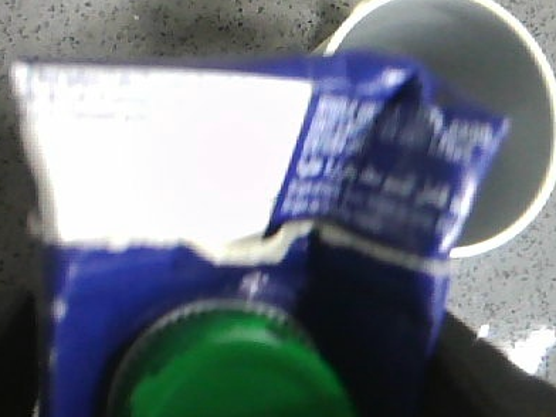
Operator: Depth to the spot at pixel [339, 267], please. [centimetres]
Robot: 10.3cm, roughly.
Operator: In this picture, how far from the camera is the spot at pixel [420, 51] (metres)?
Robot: The spot at pixel [420, 51] sits about 0.251m away.
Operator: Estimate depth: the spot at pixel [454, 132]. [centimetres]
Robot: Its depth is about 9.2cm.
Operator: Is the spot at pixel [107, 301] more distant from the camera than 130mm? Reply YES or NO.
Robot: NO
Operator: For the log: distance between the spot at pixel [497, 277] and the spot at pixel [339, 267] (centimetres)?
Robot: It comes to 23.7cm.
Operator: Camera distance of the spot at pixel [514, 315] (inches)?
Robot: Looks like 12.7in.
